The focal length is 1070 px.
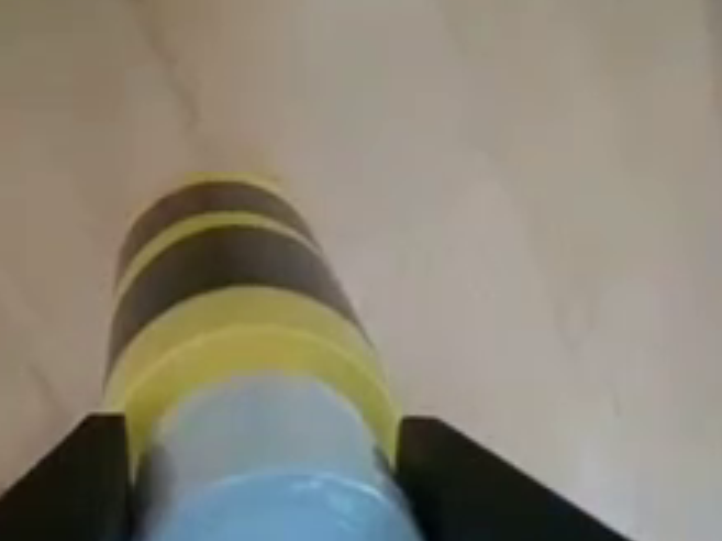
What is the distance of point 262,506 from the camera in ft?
0.289

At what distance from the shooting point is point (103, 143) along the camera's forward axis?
0.186 m

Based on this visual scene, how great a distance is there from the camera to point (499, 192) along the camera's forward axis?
208 mm

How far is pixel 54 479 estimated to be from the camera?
0.086 metres

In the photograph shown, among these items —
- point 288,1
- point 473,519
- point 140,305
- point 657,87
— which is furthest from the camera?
point 657,87

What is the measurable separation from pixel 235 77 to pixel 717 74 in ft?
0.290

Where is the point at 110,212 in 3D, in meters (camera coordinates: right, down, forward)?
(-0.046, -0.011, 0.191)

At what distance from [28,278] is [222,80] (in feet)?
0.167

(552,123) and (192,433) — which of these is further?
(552,123)

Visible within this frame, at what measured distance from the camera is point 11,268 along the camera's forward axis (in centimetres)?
19.0

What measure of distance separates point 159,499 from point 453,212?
4.92 inches

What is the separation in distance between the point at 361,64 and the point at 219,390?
0.104 metres

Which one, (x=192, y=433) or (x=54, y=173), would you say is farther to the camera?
(x=54, y=173)

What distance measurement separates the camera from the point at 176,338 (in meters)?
0.111

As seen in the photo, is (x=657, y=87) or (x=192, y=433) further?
(x=657, y=87)

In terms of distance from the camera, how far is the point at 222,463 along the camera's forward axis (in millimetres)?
90

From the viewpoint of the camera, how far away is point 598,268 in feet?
0.716

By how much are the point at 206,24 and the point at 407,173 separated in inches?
1.82

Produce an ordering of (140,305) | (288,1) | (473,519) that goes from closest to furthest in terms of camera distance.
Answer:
1. (473,519)
2. (140,305)
3. (288,1)

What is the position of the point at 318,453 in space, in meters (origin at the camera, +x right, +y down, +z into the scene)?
(-0.004, 0.016, 0.092)

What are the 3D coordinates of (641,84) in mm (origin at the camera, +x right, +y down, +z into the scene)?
(49, -34, 206)

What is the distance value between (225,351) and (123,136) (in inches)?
3.52

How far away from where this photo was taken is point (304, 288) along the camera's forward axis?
0.123m
